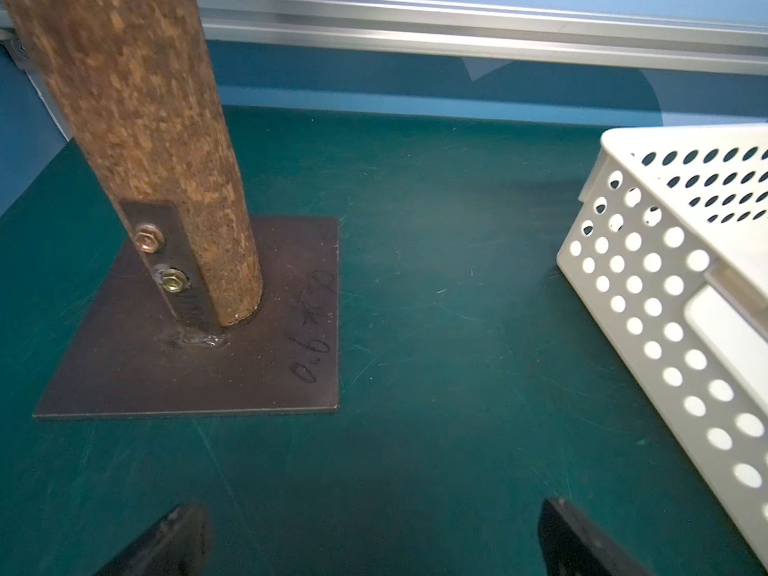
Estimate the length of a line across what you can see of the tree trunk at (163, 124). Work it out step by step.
Physical size: about 4.7 cm
Edge pixels: (89, 165), (218, 95)
Size in pixels = sqrt((218 - 89)^2 + (165 - 95)^2) = 147 px
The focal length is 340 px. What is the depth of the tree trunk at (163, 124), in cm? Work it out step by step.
Depth = focal length * physical size / size in pixels = 340 * 4.7 / 147 = 10.9 cm
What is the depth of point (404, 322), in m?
0.201
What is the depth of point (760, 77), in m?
0.346
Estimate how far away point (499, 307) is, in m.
0.212
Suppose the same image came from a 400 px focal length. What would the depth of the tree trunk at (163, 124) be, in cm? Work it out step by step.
Depth = focal length * physical size / size in pixels = 400 * 4.7 / 147 = 12.8 cm
